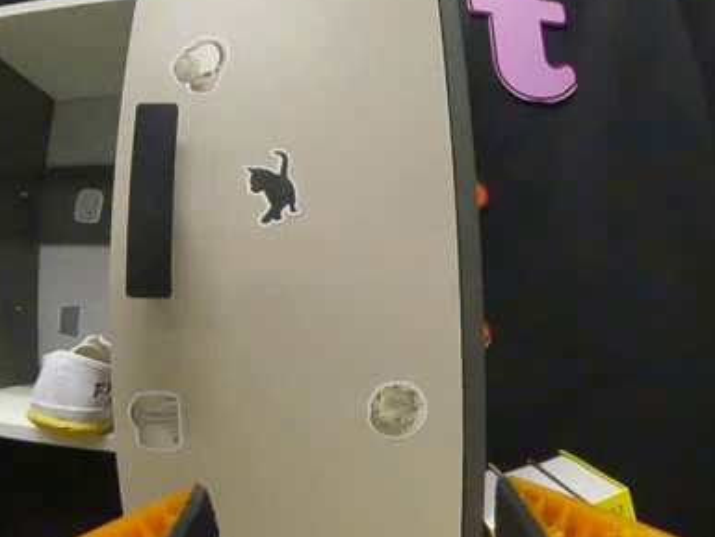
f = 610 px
Input: Tell me the distance from the viewpoint to the cabinet at (x=192, y=233). Measure in mm.
Output: 427
Input: Depth to pixel (x=649, y=194), please. Measure in mm.
Output: 929
Input: nearer the camera? pixel (x=49, y=368) or pixel (x=563, y=99)
Output: pixel (x=49, y=368)
Input: Nearer to camera: pixel (x=311, y=231), or pixel (x=15, y=268)?
Output: pixel (x=311, y=231)
Input: How far back from the lens is pixel (x=377, y=484) (mm)?
Output: 424
Input: What's the camera depth reading for pixel (x=344, y=86) (mm)?
Output: 446
